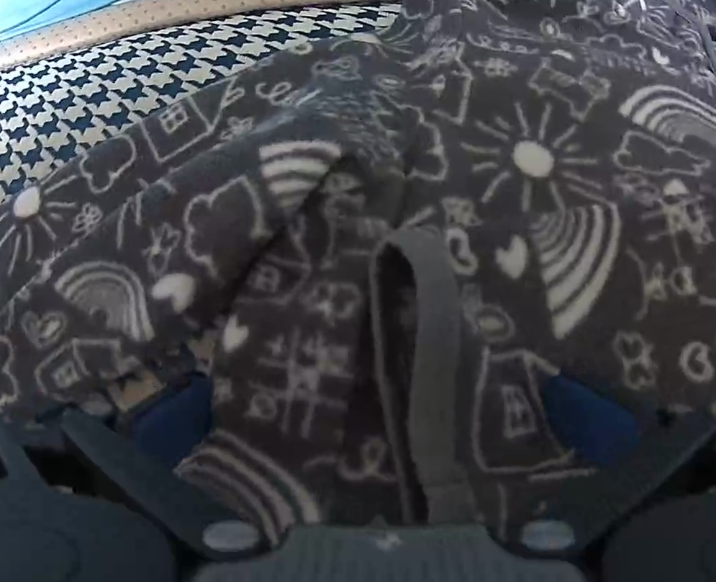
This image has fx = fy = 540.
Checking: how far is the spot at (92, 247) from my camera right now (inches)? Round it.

approx. 7 inches

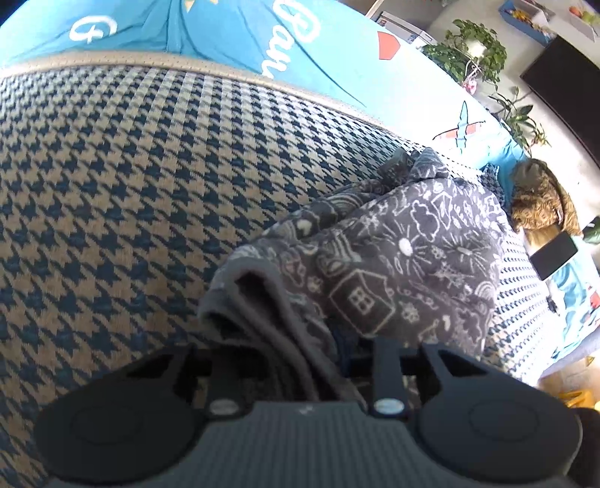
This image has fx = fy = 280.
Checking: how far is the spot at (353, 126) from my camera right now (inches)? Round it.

approx. 15 inches

